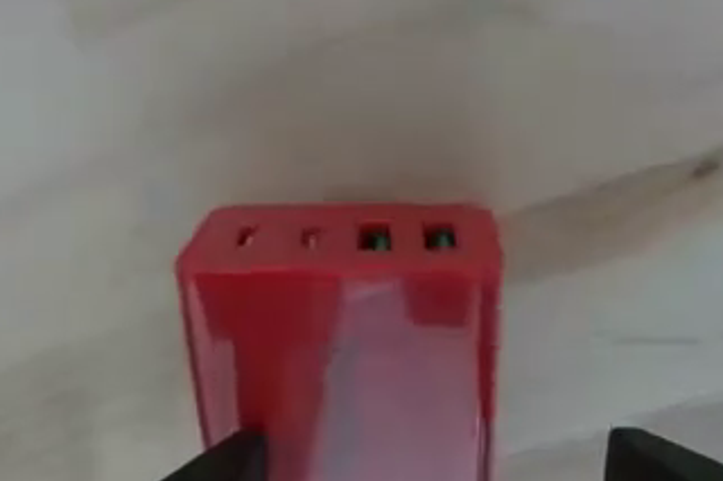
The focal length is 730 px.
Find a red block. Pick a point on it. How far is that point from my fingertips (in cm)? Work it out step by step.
Where the fingertips would meet: at (433, 454), depth ≈ 11.0 cm
Red block: at (340, 382), depth ≈ 10.6 cm
Ahead = object depth − fingertip depth = 10.6 − 11.0 = -0.4 cm
Right of the fingertips ≈ -1.4 cm
Down from the fingertips ≈ -1.1 cm
Distance = √(ahead² + right² + down²) = √((-0.4)² + (-1.4)² + (-1.1)²) = 1.8 cm
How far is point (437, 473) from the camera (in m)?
0.112
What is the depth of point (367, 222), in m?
0.115
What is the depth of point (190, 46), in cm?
11.4
